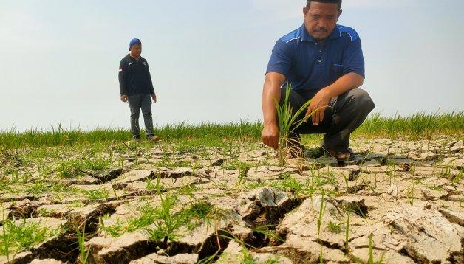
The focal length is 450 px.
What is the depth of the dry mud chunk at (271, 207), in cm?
173.2
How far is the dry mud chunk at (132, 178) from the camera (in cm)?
255.9
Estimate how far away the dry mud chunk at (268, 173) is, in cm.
260.2
